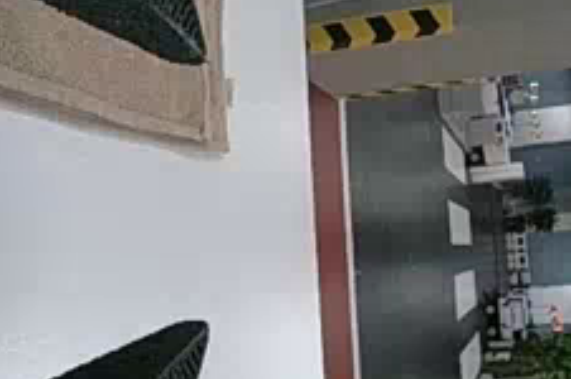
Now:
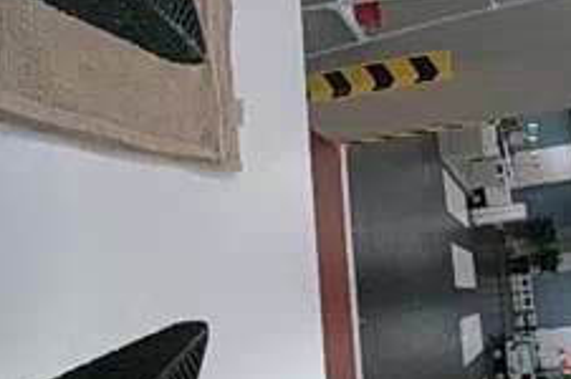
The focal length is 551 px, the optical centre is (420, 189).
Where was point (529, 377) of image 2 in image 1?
[520, 333]
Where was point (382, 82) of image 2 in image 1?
[383, 35]
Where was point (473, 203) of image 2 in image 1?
[471, 161]
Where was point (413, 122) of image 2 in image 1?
[412, 77]
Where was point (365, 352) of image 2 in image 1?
[360, 303]
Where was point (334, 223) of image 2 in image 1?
[332, 177]
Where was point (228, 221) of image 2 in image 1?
[229, 164]
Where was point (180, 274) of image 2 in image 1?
[183, 211]
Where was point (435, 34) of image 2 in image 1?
out of view
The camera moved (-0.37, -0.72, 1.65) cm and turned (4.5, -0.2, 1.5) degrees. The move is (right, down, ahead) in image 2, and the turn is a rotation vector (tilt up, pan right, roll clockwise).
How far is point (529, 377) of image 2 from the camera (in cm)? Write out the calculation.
Same point in image 1: (520, 333)
Lens distortion: small
Corrected for the turn = (520, 333) rotated by (-4.5, 0.2, -1.5) degrees = (529, 378)
Parallax in y = 378 − 377 = 1 px, too small to triangulate
Depth by eye ≈ 919.9 cm
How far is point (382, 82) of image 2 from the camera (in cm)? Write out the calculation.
Same point in image 1: (383, 35)
Lens distortion: small
Corrected for the turn = (383, 35) rotated by (-4.5, 0.2, -1.5) degrees = (382, 82)
Parallax in x = 382 − 382 = 0 px, too small to triangulate
Depth by eye ≈ 232.3 cm
